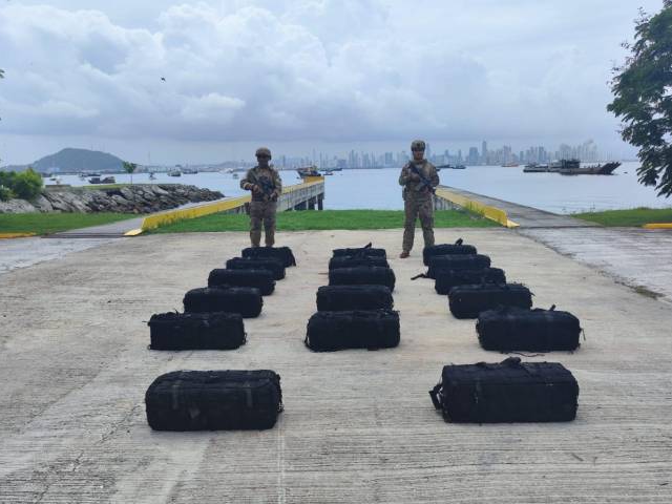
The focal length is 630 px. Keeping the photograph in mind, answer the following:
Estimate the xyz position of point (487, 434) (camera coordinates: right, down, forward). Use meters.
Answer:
(1.05, 1.26, 4.38)

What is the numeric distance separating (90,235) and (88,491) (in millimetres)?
15771

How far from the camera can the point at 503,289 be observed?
766cm

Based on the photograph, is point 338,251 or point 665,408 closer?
point 665,408

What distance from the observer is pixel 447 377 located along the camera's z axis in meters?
4.62

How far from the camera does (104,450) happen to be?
4.20 m

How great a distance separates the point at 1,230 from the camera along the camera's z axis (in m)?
19.8

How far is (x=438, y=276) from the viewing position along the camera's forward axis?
929 cm

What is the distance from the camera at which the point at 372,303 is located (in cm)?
764

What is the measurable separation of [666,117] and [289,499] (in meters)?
18.7

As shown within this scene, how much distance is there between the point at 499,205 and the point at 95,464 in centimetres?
2639

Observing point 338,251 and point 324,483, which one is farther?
point 338,251

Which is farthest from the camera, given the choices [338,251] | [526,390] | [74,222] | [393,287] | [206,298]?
[74,222]

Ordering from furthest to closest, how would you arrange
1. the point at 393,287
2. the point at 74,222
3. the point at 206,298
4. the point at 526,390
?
the point at 74,222 > the point at 393,287 > the point at 206,298 > the point at 526,390

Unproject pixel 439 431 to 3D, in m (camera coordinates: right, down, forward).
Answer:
(0.73, 1.26, 4.43)

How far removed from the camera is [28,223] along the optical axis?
2235 cm

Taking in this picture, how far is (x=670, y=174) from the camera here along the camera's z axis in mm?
19047

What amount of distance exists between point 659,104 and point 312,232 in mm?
10839

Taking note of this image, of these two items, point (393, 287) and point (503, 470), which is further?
point (393, 287)

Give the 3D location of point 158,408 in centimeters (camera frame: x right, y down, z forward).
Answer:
(-126, 111, 441)

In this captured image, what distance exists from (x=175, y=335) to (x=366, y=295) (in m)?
2.36

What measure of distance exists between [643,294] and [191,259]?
8.67 m

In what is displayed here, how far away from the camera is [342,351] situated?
649 cm
